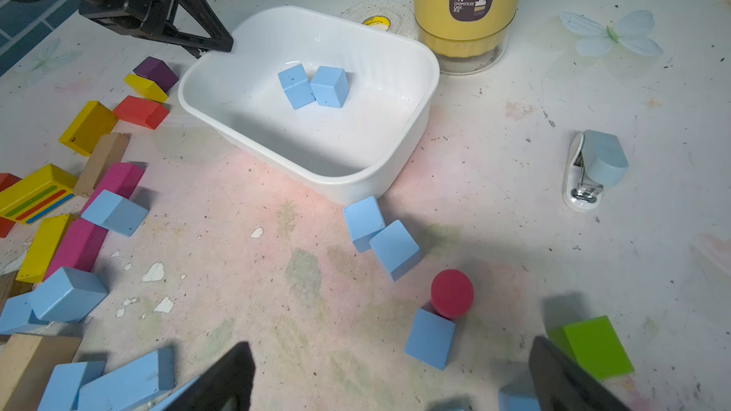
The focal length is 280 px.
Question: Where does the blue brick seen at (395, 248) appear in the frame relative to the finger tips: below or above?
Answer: Above.

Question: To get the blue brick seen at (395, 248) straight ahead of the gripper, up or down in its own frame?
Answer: down

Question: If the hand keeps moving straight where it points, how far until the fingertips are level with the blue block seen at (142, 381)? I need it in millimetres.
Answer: 65

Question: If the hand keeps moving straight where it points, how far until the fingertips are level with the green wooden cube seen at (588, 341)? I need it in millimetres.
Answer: 56

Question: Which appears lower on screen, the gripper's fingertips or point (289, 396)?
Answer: Point (289, 396).

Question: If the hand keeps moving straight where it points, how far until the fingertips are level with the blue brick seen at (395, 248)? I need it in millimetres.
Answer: 113

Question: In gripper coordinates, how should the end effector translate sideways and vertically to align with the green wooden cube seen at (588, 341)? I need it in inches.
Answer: 5.0 to the right, then 2.7 down

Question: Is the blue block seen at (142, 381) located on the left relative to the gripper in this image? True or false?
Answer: True.

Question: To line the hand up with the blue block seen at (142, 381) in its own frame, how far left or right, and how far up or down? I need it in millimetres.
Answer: 185 to the left, then 126 down

